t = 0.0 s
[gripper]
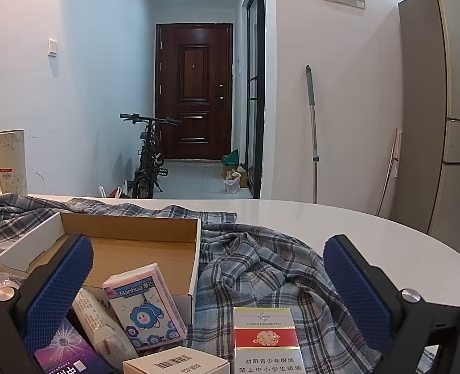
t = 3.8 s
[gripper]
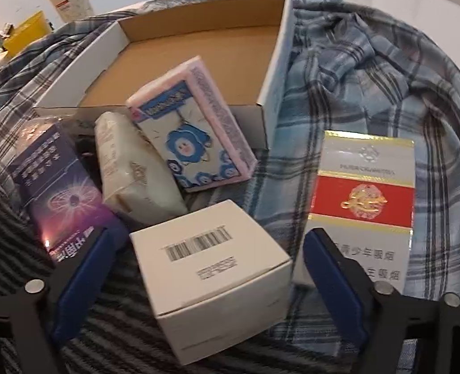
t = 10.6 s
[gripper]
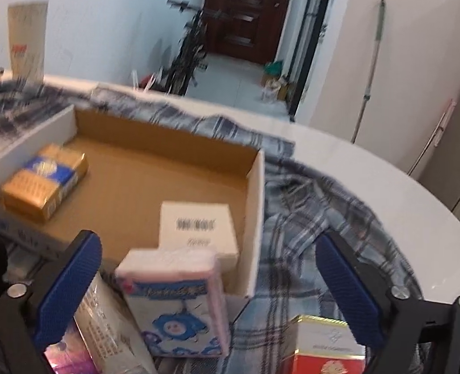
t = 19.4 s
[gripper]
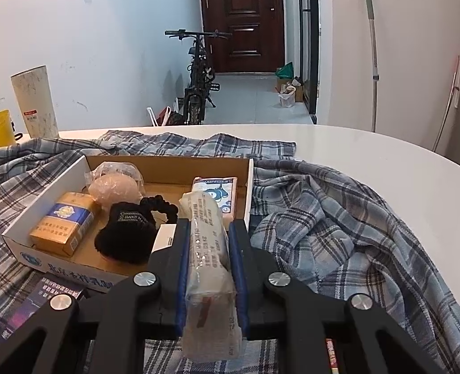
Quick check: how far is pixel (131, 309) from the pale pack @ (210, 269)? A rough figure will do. Roughly 0.04 m in a straight line.
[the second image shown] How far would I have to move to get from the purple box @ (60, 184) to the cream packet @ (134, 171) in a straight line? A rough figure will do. Somewhere around 0.05 m.
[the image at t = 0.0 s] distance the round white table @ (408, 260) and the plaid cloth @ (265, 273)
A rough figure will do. 0.26 m
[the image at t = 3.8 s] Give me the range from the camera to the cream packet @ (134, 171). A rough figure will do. The cream packet @ (134, 171) sits about 0.14 m away.
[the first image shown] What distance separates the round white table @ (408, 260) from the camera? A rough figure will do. It's roughly 0.37 m from the lens.
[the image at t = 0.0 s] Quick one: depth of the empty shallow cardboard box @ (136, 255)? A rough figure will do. The depth is 0.37 m.
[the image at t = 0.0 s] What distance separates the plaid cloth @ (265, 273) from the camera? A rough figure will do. Close to 0.32 m.
